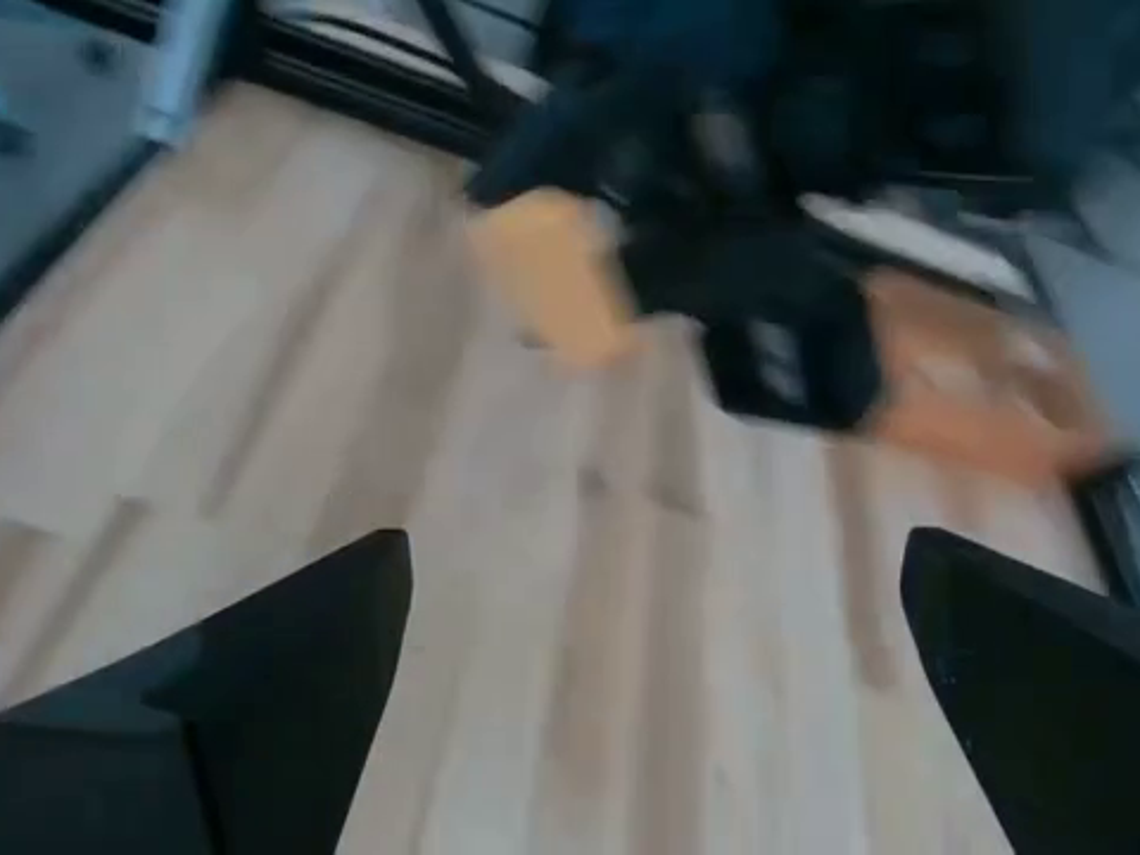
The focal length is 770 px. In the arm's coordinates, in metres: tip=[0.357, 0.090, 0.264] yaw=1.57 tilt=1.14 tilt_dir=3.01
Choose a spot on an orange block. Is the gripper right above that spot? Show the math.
Orange block: at (559, 271)
Spot straight below the gripper: below the picture
Offset right in the picture ≈ -0.015 m
Offset up in the picture ≈ 0.075 m
Picture right, in the arm's axes = (cos(yaw), sin(yaw)) = (cos(1.57), sin(1.57)) = (0.001, 1.000)
Picture up, in the arm's axes = (-sin(yaw), cos(yaw)) = (-1.000, 0.001)
Move = offset right × picture right + offset up × picture up = -0.015 × (0.001, 1.000) + 0.075 × (-1.000, 0.001) = (-0.075, -0.015) m
Goal = tip + move = (0.357, 0.090) + (-0.075, -0.015) = (0.282, 0.075) m
Length of the move = √((-0.075)² + (-0.015)²) = 0.076 m
Lined up (within 0.02 m)? 0.076 ≥ 0.02, so no
